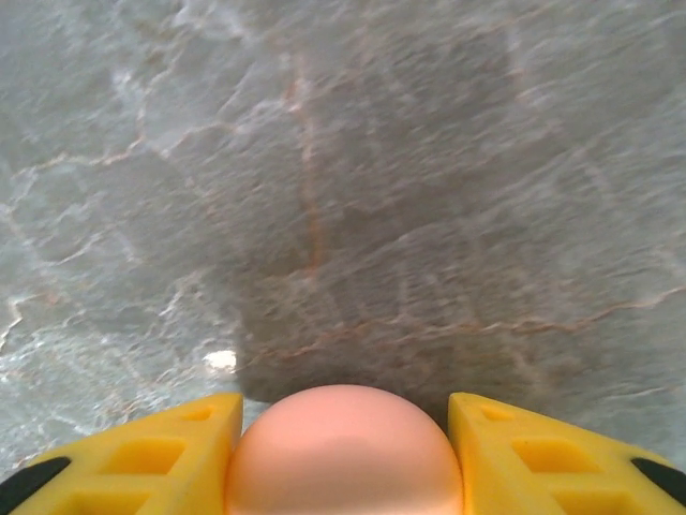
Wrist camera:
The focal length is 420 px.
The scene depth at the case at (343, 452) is 77 millimetres.
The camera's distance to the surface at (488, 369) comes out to 89 millimetres.
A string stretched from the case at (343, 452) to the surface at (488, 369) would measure 35 millimetres.
